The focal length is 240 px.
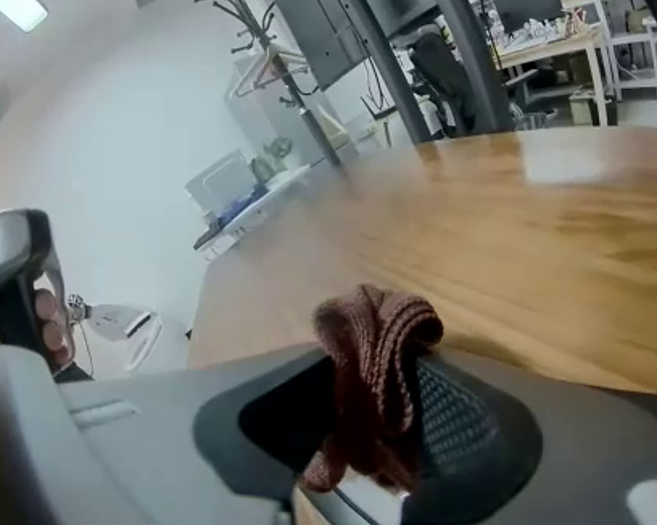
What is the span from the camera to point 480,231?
0.191 meters

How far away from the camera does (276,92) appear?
4.203 ft

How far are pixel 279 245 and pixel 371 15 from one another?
52.5 cm

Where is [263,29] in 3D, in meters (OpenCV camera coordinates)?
(-0.316, -0.934, 0.740)

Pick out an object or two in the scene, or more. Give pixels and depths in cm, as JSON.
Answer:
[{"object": "bunched brown knitted cloth", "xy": [372, 356], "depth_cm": 9.3}]

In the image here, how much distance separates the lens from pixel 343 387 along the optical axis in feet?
0.324

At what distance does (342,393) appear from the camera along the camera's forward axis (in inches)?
3.91

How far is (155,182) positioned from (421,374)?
89.66 inches

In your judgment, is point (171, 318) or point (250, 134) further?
point (171, 318)

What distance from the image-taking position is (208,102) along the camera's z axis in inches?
66.22

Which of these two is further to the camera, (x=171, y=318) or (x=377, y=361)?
(x=171, y=318)

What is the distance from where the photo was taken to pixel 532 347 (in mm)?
106

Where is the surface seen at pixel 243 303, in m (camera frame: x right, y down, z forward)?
(-0.129, 0.063, 0.373)

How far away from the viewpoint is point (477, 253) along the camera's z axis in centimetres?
17.8

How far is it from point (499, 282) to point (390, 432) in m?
0.123

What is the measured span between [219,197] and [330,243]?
0.991 m

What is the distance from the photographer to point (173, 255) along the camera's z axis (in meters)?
1.939

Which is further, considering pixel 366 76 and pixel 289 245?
pixel 366 76
